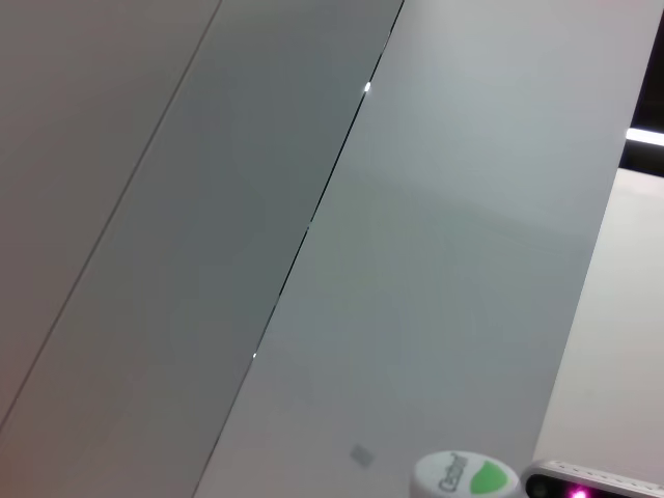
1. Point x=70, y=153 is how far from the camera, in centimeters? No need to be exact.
50 centimeters.
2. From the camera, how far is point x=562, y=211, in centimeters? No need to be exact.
90 centimeters.
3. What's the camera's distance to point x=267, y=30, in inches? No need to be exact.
28 inches.
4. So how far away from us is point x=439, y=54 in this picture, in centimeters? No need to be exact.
103 centimeters.
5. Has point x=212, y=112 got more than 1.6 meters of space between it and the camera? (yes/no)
No.
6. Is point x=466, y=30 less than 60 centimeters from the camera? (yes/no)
No.
